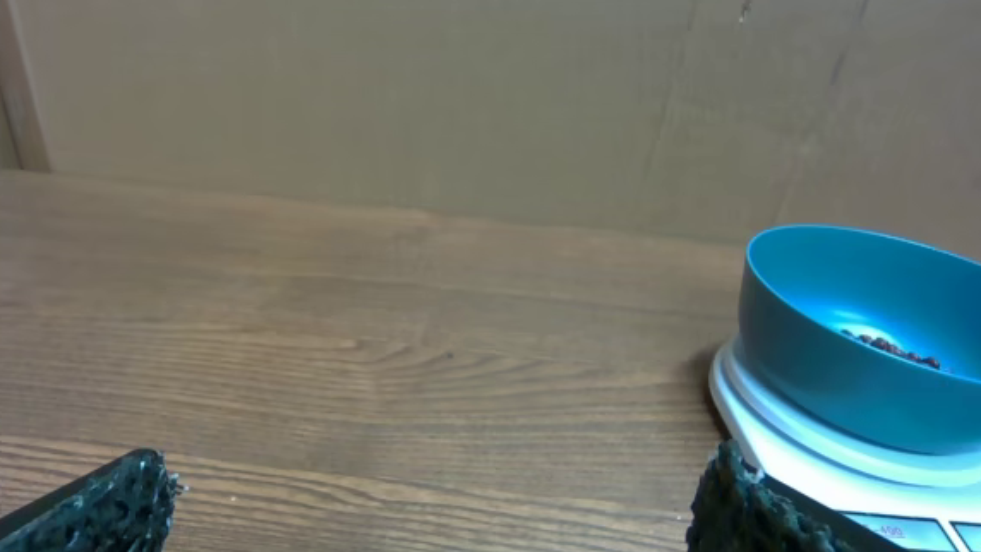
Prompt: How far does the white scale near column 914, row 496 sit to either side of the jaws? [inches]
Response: 9.6 in to the right

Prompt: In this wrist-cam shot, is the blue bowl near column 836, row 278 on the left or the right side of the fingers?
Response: right

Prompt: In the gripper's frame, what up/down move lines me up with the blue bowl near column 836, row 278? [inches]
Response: 3.7 in down

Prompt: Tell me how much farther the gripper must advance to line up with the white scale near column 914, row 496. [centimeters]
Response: 13.8 cm

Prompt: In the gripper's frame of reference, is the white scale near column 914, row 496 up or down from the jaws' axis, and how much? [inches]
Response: 6.0 in down

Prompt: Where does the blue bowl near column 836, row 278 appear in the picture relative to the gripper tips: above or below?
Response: above

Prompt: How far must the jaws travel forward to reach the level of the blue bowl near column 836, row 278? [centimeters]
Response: 28.1 cm

